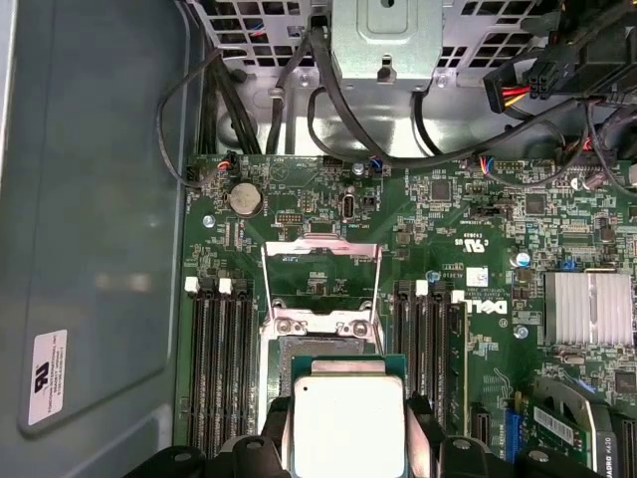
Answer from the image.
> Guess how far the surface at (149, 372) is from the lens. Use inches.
8.5 inches
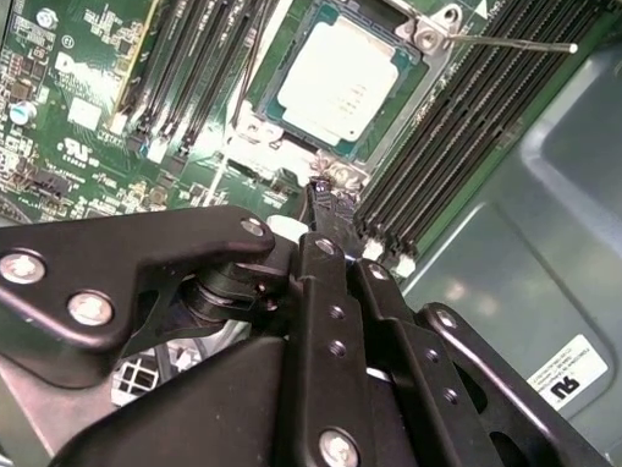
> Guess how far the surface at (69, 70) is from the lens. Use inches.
8.2 inches
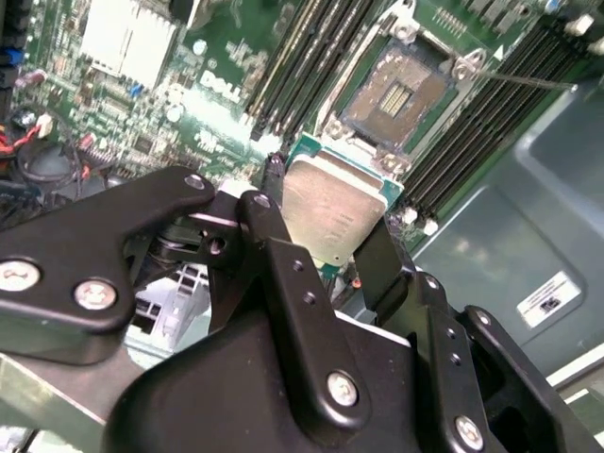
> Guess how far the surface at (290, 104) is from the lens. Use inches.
9.4 inches
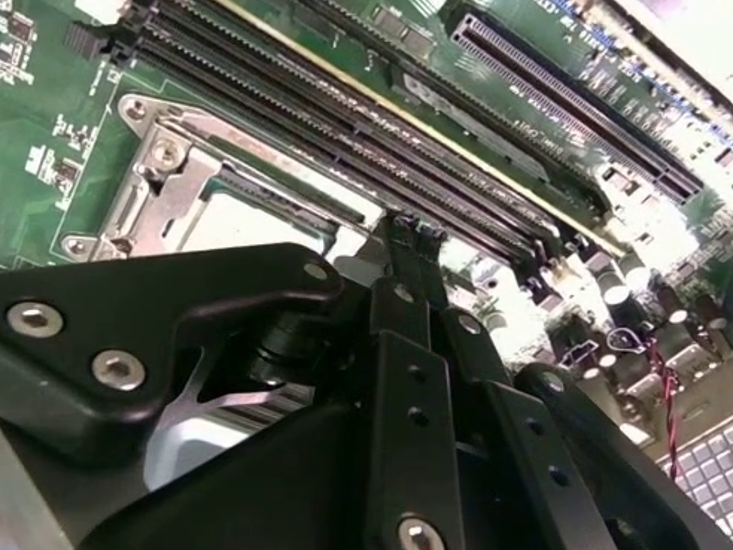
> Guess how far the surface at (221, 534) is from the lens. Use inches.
2.5 inches
